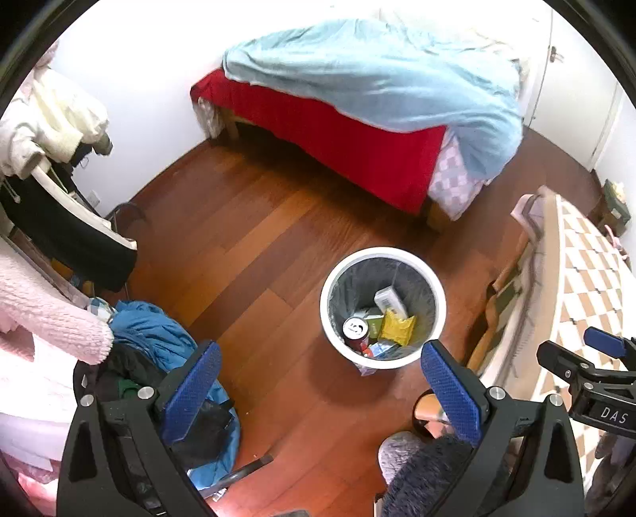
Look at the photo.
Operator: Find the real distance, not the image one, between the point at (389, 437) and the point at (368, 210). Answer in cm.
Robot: 80.0 cm
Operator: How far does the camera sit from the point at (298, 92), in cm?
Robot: 70.7 cm
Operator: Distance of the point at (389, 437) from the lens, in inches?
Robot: 20.3 in
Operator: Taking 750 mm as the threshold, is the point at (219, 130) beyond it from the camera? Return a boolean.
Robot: True
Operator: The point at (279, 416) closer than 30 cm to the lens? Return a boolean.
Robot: False
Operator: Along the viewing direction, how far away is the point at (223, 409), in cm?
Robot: 45.9 cm
